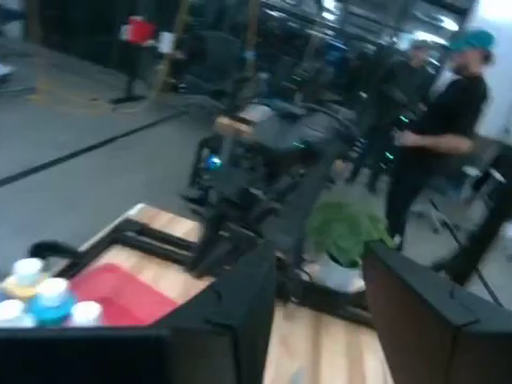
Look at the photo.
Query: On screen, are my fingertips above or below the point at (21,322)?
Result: above
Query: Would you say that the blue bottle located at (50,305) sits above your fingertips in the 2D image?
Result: no
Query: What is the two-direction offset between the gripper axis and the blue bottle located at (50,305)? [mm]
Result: left by 302 mm / down by 209 mm
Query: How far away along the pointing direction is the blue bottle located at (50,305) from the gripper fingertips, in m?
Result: about 0.242 m
